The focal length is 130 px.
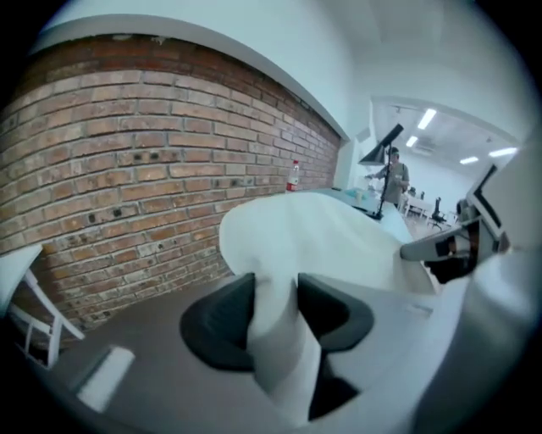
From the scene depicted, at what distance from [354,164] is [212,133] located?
1795 mm

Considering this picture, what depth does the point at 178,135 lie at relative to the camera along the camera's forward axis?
0.359 metres

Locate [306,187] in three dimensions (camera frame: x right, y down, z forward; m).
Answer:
(0.311, -0.228, 1.132)

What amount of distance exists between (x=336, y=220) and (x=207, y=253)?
2.116 feet

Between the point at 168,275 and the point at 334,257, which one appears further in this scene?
the point at 168,275

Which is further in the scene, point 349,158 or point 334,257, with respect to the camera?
point 349,158

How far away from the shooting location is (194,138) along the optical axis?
1.330ft

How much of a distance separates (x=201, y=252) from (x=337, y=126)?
5.000 ft

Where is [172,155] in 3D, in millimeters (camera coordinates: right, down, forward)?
(-363, -208, 371)

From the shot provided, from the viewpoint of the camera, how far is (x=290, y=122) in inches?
28.95

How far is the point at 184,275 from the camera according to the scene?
0.536m

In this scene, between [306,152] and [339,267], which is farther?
[306,152]

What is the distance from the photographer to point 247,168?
633 millimetres

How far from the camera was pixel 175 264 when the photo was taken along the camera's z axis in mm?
494

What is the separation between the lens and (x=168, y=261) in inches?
18.19

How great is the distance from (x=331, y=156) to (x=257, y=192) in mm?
1148

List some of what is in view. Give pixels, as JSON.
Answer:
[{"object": "cushion", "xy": [314, 232]}]

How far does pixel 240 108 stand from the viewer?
1.586ft
